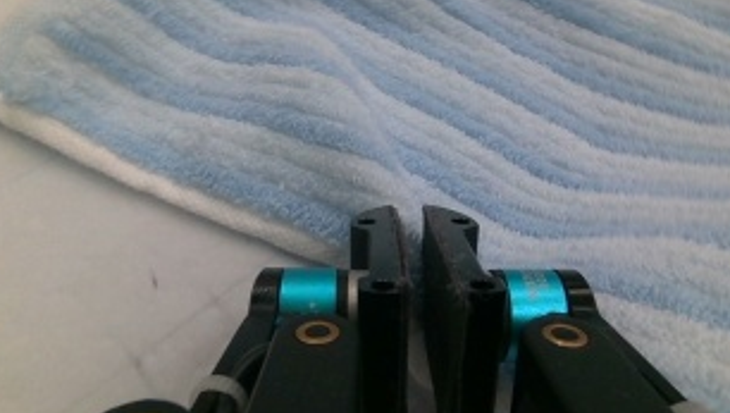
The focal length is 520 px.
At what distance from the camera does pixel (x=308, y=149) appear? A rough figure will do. 11 cm
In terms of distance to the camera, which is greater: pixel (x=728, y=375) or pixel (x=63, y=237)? pixel (x=63, y=237)
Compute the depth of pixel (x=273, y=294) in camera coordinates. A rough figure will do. 8 cm
